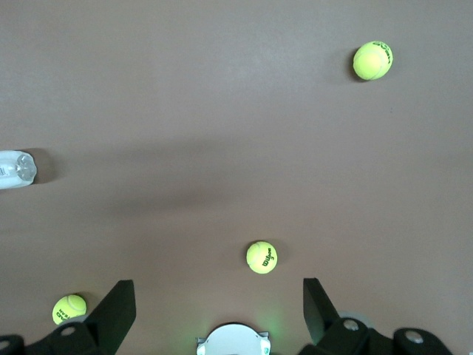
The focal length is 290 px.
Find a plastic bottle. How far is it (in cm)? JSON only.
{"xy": [17, 164], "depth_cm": 53.3}
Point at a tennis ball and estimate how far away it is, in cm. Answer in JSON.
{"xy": [373, 57], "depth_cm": 49.8}
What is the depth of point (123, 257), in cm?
65.7
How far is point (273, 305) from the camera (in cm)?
70.5
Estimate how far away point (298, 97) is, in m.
0.570
